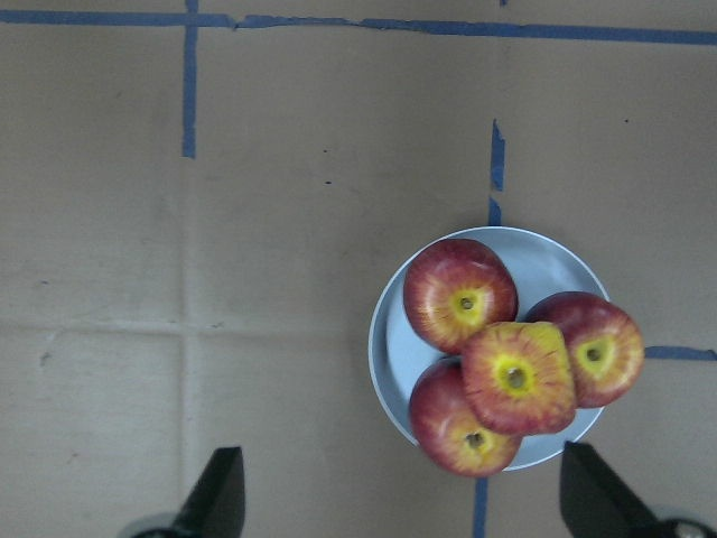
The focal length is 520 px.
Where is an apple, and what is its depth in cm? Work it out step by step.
Pixel: (603, 339)
Edge pixels: (563, 291), (623, 392)
Apparent size = √((623 - 563)² + (392 - 291)²) = 117 px
Physical size ≈ 7.3 cm
Depth = focal length · physical size / apparent size = 520 · 7.3 / 117 = 32.4 cm
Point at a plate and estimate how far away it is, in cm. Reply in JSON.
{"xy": [543, 268], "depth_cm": 38.7}
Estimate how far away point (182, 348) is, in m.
0.407
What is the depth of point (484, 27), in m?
0.382
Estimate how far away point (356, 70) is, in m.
0.387
